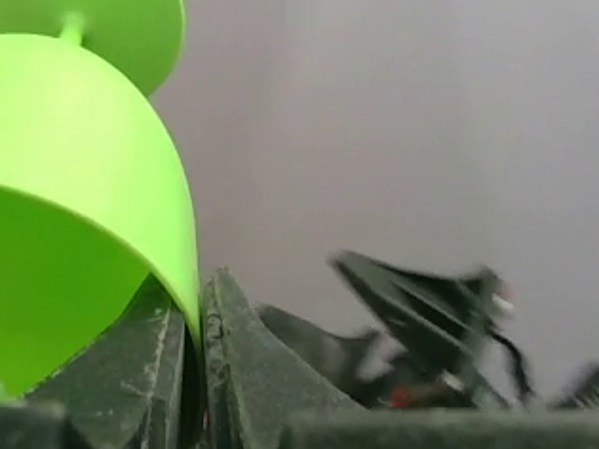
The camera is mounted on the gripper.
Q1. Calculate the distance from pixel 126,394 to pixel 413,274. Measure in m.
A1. around 0.349 m

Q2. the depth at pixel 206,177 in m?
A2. around 1.025 m

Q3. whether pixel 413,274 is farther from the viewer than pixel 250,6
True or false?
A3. false

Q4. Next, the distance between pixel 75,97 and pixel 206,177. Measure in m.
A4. around 0.895 m

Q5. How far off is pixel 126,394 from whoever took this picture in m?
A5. around 0.081 m

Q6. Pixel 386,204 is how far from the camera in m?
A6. around 0.924 m

